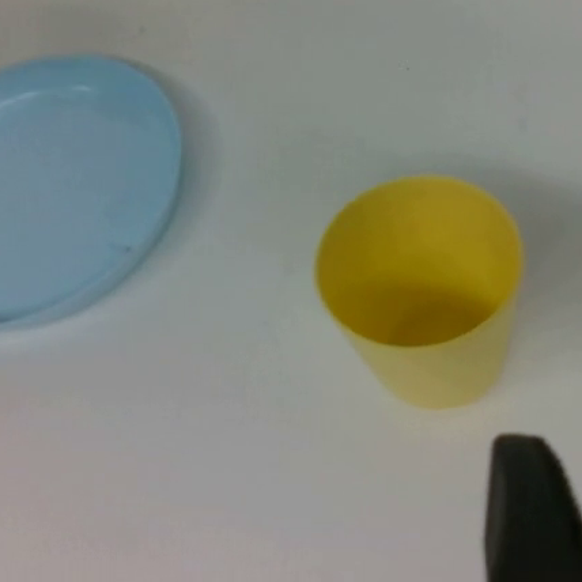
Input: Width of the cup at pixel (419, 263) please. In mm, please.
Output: 77
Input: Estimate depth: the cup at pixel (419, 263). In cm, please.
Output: 36.7
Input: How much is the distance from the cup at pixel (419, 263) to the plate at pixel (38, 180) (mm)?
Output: 244
